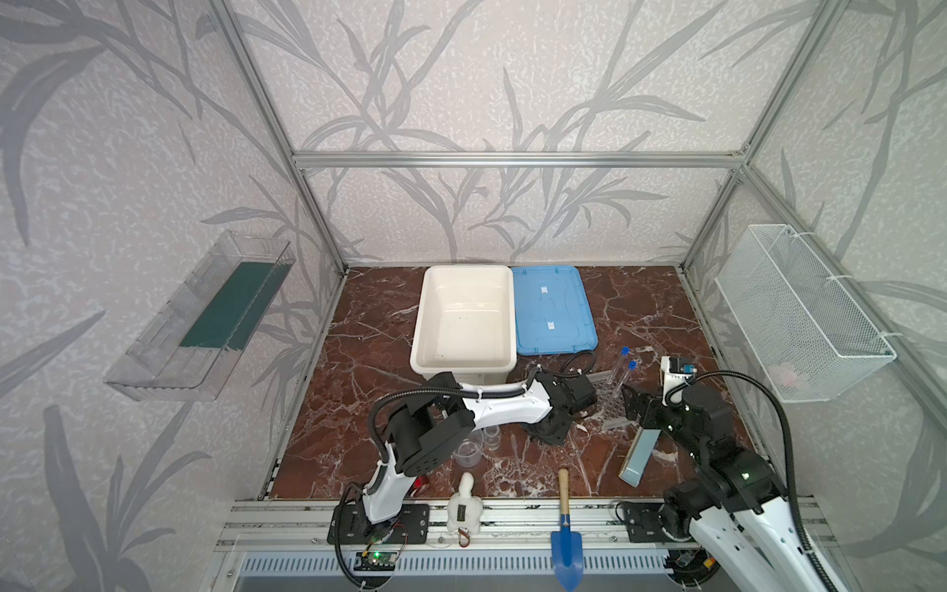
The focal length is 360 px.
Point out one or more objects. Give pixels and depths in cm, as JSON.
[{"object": "white plastic figurine", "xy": [464, 509], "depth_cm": 73.7}, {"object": "blue plastic bin lid", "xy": [562, 322], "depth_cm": 108.0}]
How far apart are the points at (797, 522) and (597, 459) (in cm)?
40.5
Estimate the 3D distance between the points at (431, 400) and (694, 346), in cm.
84.8
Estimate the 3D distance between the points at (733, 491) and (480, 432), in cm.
46.1
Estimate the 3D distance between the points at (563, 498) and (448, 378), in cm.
45.1
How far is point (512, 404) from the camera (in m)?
0.560
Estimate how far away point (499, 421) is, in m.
0.567
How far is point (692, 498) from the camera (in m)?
0.657
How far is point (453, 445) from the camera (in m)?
0.494
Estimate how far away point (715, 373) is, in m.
0.632
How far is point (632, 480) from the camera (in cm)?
78.5
